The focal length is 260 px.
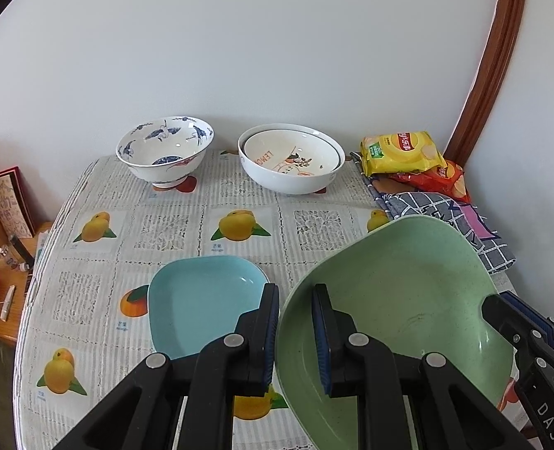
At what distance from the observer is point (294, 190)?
41.8cm

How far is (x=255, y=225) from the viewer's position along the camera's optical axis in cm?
38.9

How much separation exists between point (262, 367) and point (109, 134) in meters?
0.600

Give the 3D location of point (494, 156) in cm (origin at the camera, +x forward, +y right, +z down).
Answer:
(49.4, 59.5, -19.4)

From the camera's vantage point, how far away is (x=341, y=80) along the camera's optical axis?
476 mm

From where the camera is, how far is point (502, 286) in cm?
35.5

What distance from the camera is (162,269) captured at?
278mm

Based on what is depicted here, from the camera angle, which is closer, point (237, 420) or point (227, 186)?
point (237, 420)

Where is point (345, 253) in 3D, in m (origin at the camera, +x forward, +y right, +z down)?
(0.123, 0.034, 0.014)

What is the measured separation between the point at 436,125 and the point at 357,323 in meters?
0.687

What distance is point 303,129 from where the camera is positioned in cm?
51.6

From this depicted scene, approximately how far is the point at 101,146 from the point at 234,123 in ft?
1.074

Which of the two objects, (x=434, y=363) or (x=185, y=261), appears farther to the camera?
(x=185, y=261)

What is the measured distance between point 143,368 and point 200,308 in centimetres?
23.1

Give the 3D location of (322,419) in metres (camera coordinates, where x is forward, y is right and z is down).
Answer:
(0.100, 0.021, 0.099)

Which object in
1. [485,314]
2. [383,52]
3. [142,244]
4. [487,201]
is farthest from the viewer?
[487,201]

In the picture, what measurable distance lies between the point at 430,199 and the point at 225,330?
0.425 m

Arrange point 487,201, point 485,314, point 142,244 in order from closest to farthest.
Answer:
point 485,314, point 142,244, point 487,201

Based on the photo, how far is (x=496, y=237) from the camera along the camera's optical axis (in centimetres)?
39.0

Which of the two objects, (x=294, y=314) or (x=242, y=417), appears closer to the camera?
(x=294, y=314)

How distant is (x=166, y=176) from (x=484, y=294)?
426 millimetres

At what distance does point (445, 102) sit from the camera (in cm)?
52.3

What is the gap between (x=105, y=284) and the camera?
0.288 metres
